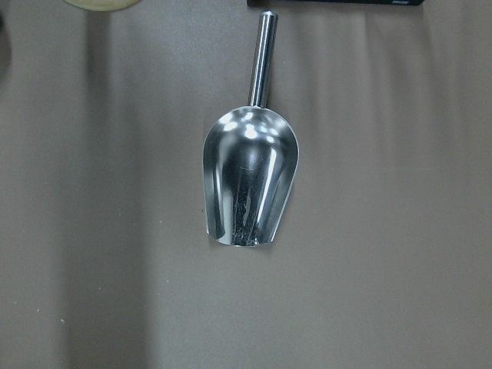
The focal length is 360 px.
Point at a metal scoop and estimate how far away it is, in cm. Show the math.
Pixel: (250, 149)
Edges: (211, 128), (290, 128)
Size in the image = 290 - 211 = 79 px
True size ≈ 7.9 cm
Depth = focal length · true size / size in the image = 360 · 7.9 / 79 = 36.0 cm
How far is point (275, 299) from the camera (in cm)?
38.8
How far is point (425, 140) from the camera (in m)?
0.415
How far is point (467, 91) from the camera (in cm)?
42.3
